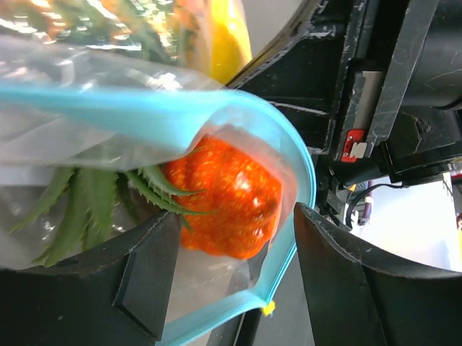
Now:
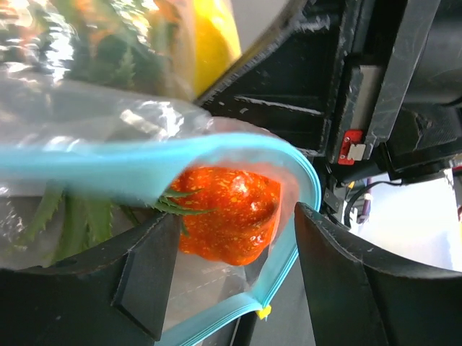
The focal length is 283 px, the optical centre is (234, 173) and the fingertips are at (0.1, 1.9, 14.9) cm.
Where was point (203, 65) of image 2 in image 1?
[218, 69]
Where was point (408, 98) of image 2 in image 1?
[406, 101]
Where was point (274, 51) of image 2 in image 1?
[284, 55]
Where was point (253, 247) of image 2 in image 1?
[257, 240]
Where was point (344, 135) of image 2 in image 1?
[347, 134]
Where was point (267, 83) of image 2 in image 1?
[276, 86]
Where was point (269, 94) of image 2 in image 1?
[278, 95]
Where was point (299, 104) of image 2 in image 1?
[306, 105]
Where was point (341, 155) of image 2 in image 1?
[344, 152]
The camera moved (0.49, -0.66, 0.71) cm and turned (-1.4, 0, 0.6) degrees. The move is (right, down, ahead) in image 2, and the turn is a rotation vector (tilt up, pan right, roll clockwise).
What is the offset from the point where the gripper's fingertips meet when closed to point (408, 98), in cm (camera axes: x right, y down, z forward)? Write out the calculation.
Same point in image 1: (406, 101)
Lens distortion: small
Corrected for the turn = (406, 101) rotated by (1.4, 0, -0.6) degrees = (406, 92)
Shift in y = 92 − 98 = -6 px, too small to triangulate
Estimated depth ≈ 12.9 cm
Right of the camera = (x − centre x) × depth / focal length = (408 − 234) × 12.9 / 283 = 7.9 cm
Down from the camera = (y − centre y) × depth / focal length = (98 − 173) × 12.9 / 283 = -3.4 cm
From the fingertips = (right, down, depth) − fingertips = (7.9, -3.4, 12.9) − (0.1, 1.9, 14.9) = (7.8, -5.3, -2.0) cm
Between the fingers? no
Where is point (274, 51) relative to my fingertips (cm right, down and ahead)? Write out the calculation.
Same point in image 1: (284, 55)
Lens distortion: small
Corrected for the turn = (284, 55) rotated by (1.4, 0, -0.6) degrees = (283, 46)
Shift in x = 283 − 274 = 9 px, too small to triangulate
Estimated depth ≈ 13.0 cm
Right of the camera = (x − centre x) × depth / focal length = (274 − 234) × 13.0 / 283 = 1.8 cm
Down from the camera = (y − centre y) × depth / focal length = (51 − 173) × 13.0 / 283 = -5.6 cm
From the fingertips = (right, down, depth) − fingertips = (1.8, -5.6, 13.0) − (0.1, 1.9, 14.9) = (1.7, -7.5, -1.9) cm
Between the fingers? no
